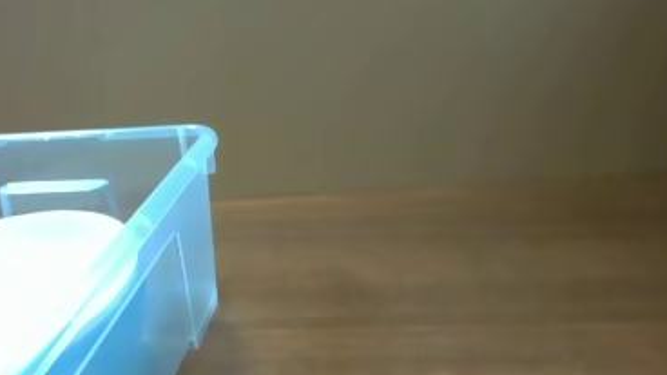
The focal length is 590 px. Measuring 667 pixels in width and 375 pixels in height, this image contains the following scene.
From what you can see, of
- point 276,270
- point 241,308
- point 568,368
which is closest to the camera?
point 568,368

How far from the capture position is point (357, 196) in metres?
0.62

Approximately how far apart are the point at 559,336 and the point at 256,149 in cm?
35.6

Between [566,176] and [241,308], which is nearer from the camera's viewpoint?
[241,308]

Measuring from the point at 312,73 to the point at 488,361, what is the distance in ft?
1.08

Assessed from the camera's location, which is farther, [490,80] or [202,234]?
[490,80]

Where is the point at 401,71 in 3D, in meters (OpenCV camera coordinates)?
(0.067, -0.114, 0.583)

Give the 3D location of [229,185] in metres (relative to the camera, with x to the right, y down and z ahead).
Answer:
(-0.113, -0.002, 0.640)

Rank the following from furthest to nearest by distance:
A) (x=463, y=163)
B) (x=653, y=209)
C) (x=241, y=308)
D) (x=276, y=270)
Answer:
(x=463, y=163), (x=653, y=209), (x=276, y=270), (x=241, y=308)

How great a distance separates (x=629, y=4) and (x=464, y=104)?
6.90 inches

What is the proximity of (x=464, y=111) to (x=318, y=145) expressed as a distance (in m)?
0.15

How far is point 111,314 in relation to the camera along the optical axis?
260 mm

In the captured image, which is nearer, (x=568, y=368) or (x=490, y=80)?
(x=568, y=368)

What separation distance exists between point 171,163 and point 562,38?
386mm

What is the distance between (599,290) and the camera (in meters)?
0.43

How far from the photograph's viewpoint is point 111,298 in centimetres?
24.7

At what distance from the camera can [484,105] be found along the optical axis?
23.51 inches

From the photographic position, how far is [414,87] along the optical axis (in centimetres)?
58.9

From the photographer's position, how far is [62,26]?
1.858ft

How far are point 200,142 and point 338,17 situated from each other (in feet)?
0.75

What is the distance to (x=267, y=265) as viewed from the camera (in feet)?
1.66

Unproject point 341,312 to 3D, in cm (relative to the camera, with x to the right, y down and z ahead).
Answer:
(0.6, 9.3, 43.4)

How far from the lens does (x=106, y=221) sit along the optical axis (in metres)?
0.41
